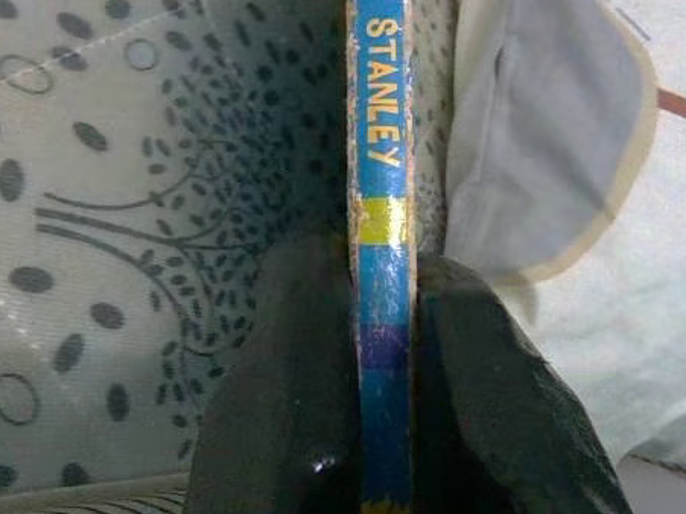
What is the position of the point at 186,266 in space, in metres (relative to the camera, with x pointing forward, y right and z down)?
(0.134, -0.034, 0.002)

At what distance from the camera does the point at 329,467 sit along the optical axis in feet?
0.190

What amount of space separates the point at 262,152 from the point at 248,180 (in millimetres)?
10

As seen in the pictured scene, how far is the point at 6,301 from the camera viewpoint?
103mm

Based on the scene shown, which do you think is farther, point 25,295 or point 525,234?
point 525,234

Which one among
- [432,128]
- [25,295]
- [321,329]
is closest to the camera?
[321,329]

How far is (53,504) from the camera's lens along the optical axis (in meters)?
0.103

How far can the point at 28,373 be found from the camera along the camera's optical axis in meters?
0.104

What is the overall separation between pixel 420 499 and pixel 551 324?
20.7 cm

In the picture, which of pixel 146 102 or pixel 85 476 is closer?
pixel 85 476

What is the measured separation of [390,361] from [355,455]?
0.017 m

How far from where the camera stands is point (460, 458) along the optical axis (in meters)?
0.062

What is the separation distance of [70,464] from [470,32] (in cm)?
28.5

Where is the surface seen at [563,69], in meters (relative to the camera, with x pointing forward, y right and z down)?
(0.302, 0.108, -0.092)

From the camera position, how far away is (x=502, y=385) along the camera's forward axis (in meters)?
0.065

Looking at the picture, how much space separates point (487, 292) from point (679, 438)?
241mm

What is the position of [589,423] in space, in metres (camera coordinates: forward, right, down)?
(0.069, 0.027, 0.018)

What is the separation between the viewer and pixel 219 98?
15.1 cm

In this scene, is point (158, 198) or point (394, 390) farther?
point (158, 198)

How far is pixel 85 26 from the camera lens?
0.123m

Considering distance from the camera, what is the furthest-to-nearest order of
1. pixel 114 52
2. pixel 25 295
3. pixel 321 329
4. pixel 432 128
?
pixel 432 128 → pixel 114 52 → pixel 25 295 → pixel 321 329

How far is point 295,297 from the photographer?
7.5 cm
